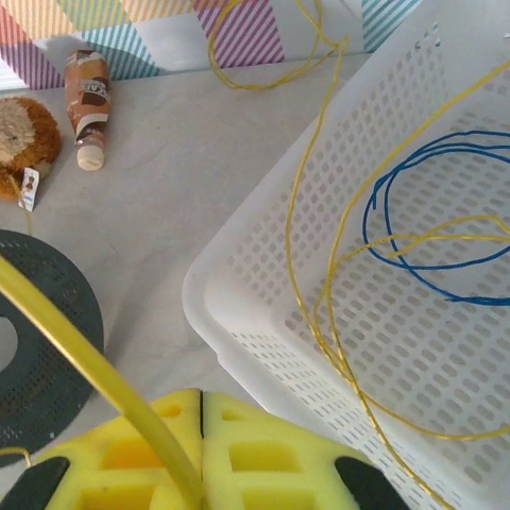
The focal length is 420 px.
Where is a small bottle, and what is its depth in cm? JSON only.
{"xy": [86, 74], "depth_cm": 54.0}
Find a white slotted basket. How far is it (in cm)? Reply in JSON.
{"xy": [454, 366], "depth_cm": 30.0}
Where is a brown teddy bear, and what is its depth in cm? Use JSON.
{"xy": [1, 137], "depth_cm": 51.8}
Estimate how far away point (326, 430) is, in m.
0.237
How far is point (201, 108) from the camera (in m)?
0.510
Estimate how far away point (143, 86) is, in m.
0.571
